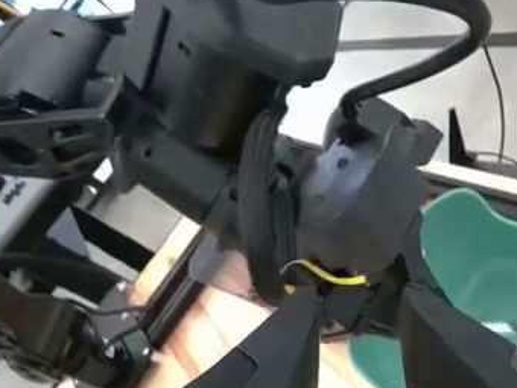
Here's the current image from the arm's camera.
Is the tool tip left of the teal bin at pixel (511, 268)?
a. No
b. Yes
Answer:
b. Yes
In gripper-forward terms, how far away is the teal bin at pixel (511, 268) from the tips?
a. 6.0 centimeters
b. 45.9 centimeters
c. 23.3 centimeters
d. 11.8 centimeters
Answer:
c. 23.3 centimeters
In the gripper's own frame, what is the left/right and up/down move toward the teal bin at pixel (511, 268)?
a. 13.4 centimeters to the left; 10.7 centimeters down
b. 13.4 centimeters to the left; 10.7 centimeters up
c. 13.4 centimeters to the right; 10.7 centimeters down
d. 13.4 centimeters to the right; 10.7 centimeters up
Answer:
c. 13.4 centimeters to the right; 10.7 centimeters down
